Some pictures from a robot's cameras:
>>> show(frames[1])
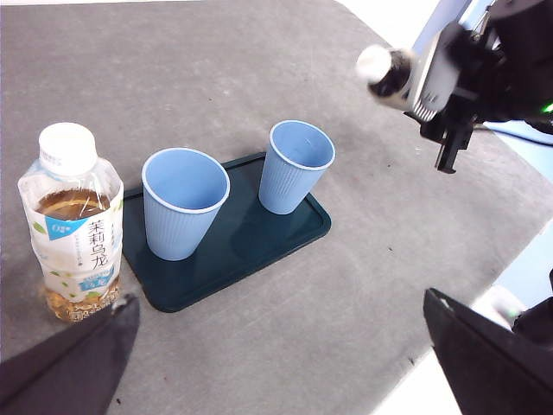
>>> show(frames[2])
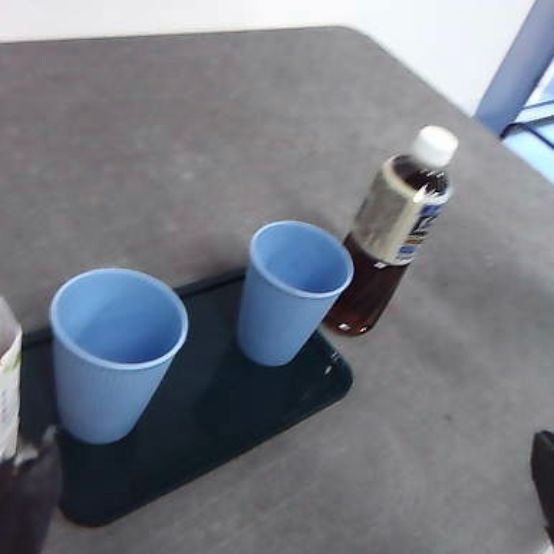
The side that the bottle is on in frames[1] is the left.
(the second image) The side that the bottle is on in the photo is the right.
